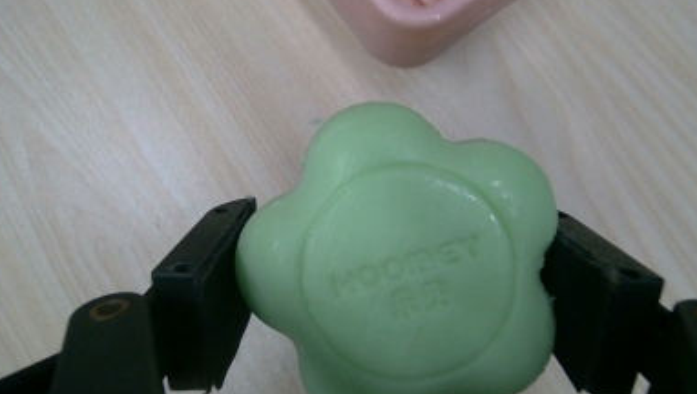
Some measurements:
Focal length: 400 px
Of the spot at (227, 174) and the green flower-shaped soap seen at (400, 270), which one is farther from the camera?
The spot at (227, 174).
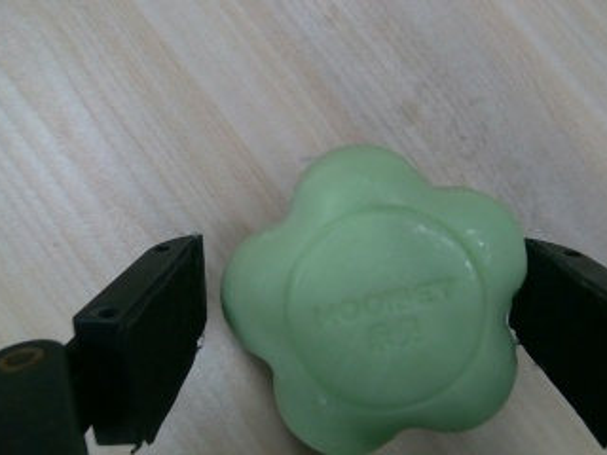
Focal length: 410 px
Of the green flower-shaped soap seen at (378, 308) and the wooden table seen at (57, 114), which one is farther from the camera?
The wooden table.
